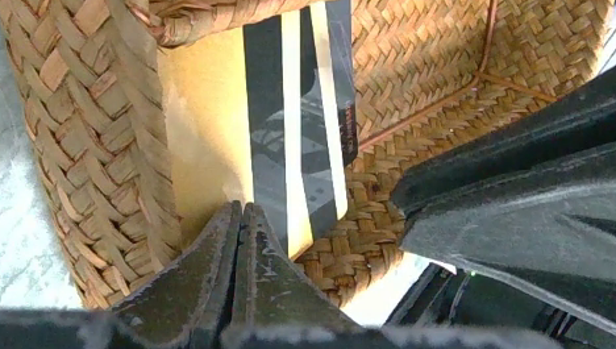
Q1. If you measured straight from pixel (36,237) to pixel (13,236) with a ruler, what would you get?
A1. 0.3 inches

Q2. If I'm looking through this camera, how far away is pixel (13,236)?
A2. 6.1 inches

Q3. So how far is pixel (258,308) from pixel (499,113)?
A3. 9.5 inches

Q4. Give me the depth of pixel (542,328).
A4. 14.7 inches

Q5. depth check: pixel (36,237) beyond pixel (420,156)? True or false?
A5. false

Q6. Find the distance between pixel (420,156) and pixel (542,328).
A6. 7.3 inches

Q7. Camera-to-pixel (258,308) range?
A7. 3.1 inches

